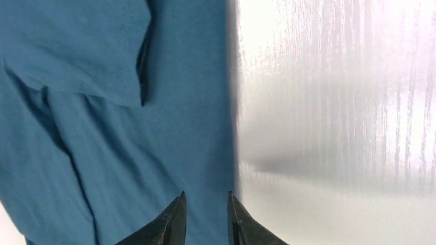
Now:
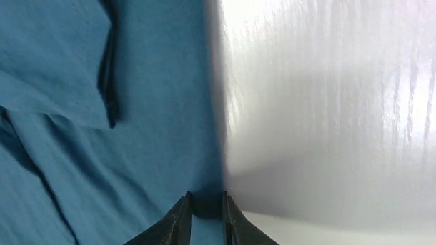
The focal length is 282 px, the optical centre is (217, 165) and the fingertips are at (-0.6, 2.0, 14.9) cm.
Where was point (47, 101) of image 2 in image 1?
[90, 82]
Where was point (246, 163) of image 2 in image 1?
[255, 155]
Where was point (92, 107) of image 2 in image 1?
[128, 87]
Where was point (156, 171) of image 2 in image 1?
[175, 147]
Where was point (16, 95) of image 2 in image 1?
[64, 77]
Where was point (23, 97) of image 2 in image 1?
[69, 79]
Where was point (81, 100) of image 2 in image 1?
[118, 81]
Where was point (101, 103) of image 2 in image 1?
[136, 84]
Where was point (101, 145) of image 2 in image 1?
[129, 122]
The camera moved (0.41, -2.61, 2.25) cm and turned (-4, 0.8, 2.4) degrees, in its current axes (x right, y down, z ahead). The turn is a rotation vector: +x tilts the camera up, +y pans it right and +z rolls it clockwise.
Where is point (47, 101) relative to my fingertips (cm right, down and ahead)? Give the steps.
Same point in image 1: (90, 82)
Lens distortion: small
With the camera's turn undone = (90, 82) rotated by (4, -0.8, -2.4) degrees = (78, 65)
Parallax in y = 65 - 101 = -36 px
Pixels from centre = 65 - 165 = -100 px
Depth = (focal length * move down - pixels from centre * move ahead) / parallax = (282 * (-2.61) - (-100) * 2.25) / (-36) = (-736.02 - (-225)) / (-36) = -511.02 / (-36) = 14.2 cm
Right of the camera: about -8.7 cm
Down from the camera: about -3.3 cm
From the fingertips = (right, down, depth) - fingertips = (-8.7, -3.3, 14.2) - (-0.6, 2.0, 14.9) = (-8.1, -5.3, -0.7) cm
Between the fingers? no
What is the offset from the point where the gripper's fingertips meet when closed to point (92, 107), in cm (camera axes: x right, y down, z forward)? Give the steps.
Same point in image 1: (128, 87)
Lens distortion: small
With the camera's turn undone = (128, 87) rotated by (4, -0.8, -2.4) degrees = (118, 69)
Parallax in y = 69 - 107 = -38 px
Pixels from centre = 69 - 165 = -96 px
Depth = (focal length * move down - pixels from centre * move ahead) / parallax = (282 * (-2.61) - (-96) * 2.25) / (-38) = (-736.02 - (-216)) / (-38) = -520.02 / (-38) = 13.7 cm
Right of the camera: about -6.2 cm
Down from the camera: about -2.9 cm
From the fingertips = (right, down, depth) - fingertips = (-6.2, -2.9, 13.7) - (-0.6, 2.0, 14.9) = (-5.6, -4.9, -1.2) cm
Between the fingers? no
